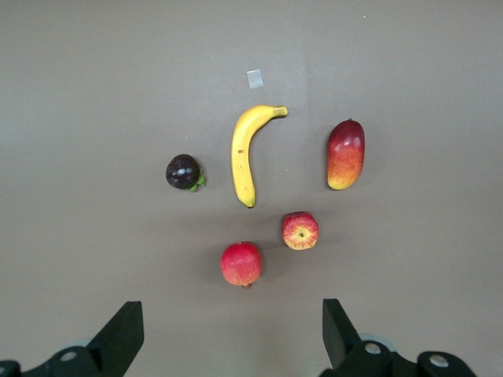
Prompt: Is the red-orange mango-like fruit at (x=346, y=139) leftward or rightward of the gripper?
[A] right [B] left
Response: [A] right

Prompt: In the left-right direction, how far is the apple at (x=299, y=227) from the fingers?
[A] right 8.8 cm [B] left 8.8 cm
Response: [A] right 8.8 cm

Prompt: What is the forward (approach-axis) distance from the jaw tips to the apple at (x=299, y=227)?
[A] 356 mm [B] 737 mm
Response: [A] 356 mm

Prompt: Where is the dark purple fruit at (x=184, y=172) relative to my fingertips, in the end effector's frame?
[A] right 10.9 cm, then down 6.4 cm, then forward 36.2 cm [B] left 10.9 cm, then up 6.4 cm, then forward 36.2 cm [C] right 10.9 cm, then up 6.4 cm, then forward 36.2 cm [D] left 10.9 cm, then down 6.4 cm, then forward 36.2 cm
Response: [B] left 10.9 cm, then up 6.4 cm, then forward 36.2 cm

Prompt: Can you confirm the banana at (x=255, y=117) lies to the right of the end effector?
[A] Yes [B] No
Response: [A] Yes

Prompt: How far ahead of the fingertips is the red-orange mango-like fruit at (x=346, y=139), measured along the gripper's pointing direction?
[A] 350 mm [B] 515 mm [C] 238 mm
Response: [A] 350 mm

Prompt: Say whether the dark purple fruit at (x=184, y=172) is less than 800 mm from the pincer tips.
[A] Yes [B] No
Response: [A] Yes

